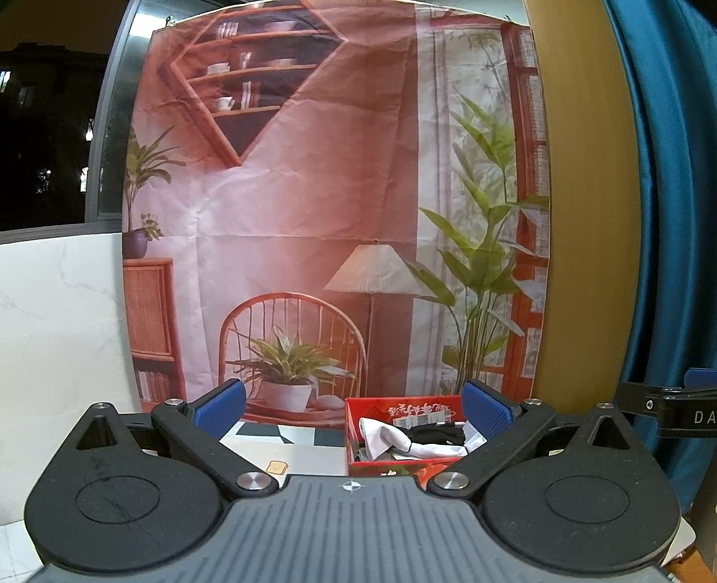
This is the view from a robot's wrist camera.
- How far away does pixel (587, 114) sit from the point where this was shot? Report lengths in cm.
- 67.7 centimeters
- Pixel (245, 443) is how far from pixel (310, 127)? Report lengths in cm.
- 77.8 centimeters
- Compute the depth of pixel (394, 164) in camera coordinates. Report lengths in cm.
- 77.8 centimeters
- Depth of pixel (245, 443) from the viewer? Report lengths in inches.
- 27.4 inches
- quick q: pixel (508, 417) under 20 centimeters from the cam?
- Yep
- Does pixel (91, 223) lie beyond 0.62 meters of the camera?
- Yep
